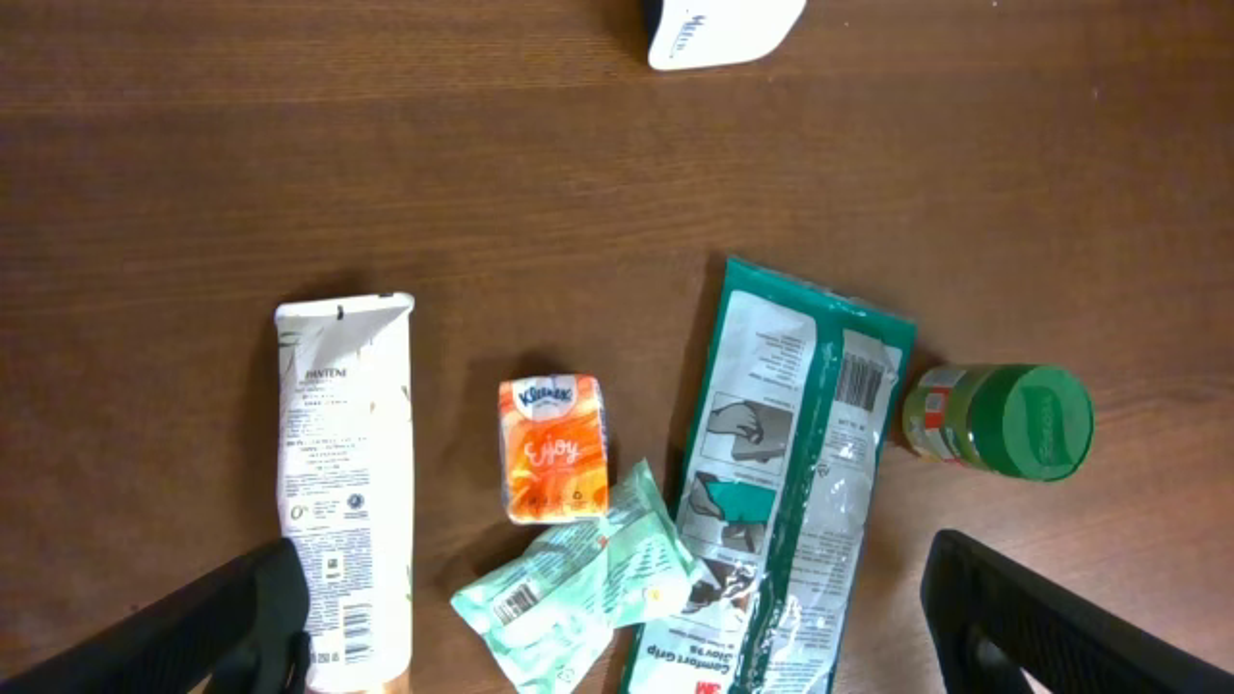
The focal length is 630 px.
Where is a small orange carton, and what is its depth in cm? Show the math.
Pixel: (554, 444)
Endpoints: (550, 376), (558, 522)
Size in pixels = sqrt((558 - 550)^2 + (522 - 376)^2) = 146 px
True size: about 7.6 cm
Depth = focal length * true size / size in pixels = 630 * 7.6 / 146 = 32.8 cm
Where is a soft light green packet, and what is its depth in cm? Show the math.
Pixel: (602, 577)
Endpoints: (493, 656), (674, 528)
Size in pixels = sqrt((674 - 493)^2 + (656 - 528)^2) = 222 px
True size: about 11.8 cm
Depth = focal length * true size / size in pixels = 630 * 11.8 / 222 = 33.5 cm
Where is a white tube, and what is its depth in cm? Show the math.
Pixel: (344, 336)
Endpoints: (278, 492), (411, 492)
Size in pixels = 411 - 278 = 133 px
True size: about 6.1 cm
Depth = focal length * true size / size in pixels = 630 * 6.1 / 133 = 28.9 cm
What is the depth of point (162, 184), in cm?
31.8
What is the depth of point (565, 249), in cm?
36.9
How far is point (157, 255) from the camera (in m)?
0.32
